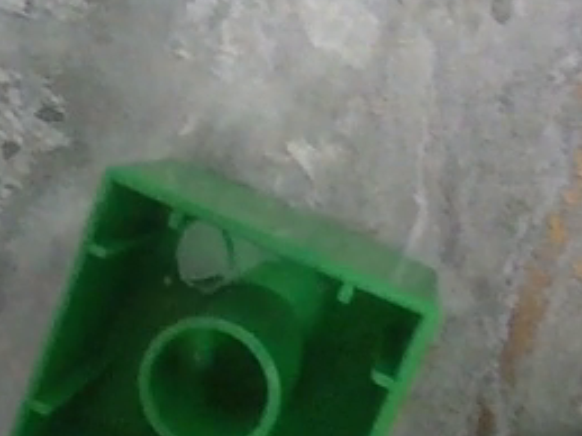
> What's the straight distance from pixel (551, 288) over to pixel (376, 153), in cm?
2.3 cm
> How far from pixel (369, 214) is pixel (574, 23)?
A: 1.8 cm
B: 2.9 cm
B
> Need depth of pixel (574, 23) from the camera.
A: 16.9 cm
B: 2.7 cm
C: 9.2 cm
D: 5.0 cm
C
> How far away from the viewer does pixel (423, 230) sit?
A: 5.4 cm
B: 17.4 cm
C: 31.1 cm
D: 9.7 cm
D
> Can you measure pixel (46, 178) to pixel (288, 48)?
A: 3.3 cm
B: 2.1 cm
A
